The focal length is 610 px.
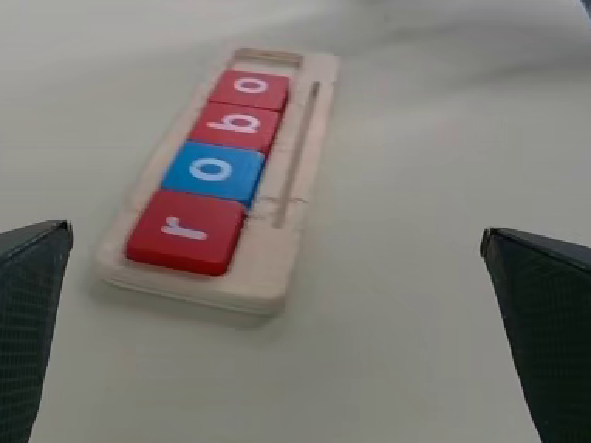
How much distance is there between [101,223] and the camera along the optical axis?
0.669 feet

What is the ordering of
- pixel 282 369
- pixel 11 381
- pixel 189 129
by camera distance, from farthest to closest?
1. pixel 189 129
2. pixel 282 369
3. pixel 11 381

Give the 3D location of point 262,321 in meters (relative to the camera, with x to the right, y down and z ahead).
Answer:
(-0.010, 0.029, 0.178)

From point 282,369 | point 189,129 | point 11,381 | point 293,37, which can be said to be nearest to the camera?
point 11,381

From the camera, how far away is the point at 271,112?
237 millimetres

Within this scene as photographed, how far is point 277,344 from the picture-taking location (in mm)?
172

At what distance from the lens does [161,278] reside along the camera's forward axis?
0.557 ft

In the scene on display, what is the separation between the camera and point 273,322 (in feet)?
0.58

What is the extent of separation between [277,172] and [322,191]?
0.03 metres

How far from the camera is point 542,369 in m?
0.09

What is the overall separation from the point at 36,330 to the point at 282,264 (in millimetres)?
103

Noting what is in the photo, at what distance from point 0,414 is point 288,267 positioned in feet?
0.38

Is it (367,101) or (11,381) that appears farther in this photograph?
(367,101)

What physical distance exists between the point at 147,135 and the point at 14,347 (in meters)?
0.19

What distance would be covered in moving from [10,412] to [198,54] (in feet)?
0.85

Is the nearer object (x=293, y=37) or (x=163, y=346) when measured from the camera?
(x=163, y=346)

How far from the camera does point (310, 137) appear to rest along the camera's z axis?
0.23m

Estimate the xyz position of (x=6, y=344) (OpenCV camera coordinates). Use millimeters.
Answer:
(-34, 15, 70)

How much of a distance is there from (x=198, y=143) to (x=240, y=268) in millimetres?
61

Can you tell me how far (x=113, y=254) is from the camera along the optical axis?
0.17 meters

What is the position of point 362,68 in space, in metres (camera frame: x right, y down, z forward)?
(0.033, -0.076, 0.306)

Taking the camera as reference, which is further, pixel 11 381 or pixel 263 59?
pixel 263 59

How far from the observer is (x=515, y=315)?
0.10 metres
